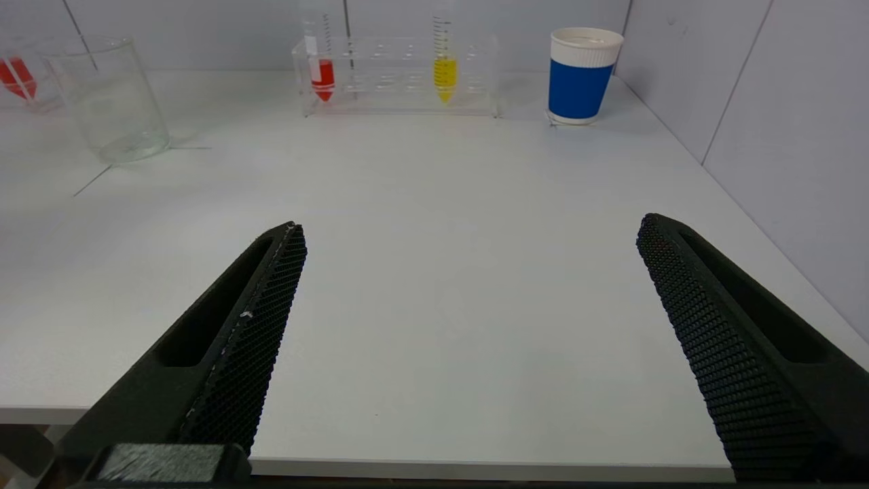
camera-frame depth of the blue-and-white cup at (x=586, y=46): 45.7 cm
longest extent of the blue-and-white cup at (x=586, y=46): 10.9 cm
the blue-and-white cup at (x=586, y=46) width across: 6.3 cm
